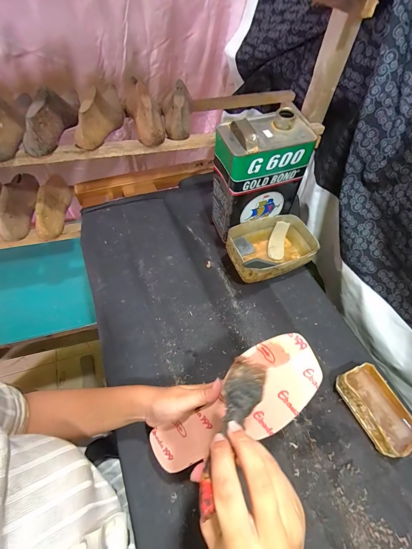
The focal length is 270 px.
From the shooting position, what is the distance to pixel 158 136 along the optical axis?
540mm

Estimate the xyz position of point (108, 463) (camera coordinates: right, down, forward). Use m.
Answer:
(-0.143, 0.277, 0.397)

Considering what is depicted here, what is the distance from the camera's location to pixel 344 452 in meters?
0.437

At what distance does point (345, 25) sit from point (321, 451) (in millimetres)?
793

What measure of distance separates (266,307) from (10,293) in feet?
2.501

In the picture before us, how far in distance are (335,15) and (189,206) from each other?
49.5 centimetres

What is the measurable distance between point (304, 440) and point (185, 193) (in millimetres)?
612

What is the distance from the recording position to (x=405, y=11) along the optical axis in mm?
454

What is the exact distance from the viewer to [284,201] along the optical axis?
0.598 m

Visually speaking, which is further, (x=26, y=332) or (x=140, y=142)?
(x=26, y=332)

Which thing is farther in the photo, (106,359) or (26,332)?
(26,332)

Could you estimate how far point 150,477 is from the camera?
390mm

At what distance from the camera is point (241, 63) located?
80.6 cm

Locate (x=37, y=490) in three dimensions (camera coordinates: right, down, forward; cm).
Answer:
(-14.0, 18.0, 22.6)

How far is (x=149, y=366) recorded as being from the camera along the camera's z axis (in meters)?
0.479

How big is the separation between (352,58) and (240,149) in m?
0.363

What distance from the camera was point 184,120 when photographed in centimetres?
53.9

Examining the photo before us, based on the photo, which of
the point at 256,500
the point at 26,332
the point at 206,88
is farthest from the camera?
the point at 206,88

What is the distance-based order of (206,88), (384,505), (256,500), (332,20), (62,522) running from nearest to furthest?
(256,500) < (62,522) < (384,505) < (332,20) < (206,88)

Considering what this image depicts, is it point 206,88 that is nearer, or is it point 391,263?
point 391,263

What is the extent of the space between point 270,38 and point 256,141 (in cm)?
47.6

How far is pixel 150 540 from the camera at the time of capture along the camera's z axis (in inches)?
13.77

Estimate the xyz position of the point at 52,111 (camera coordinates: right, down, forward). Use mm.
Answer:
(-295, -312, 522)
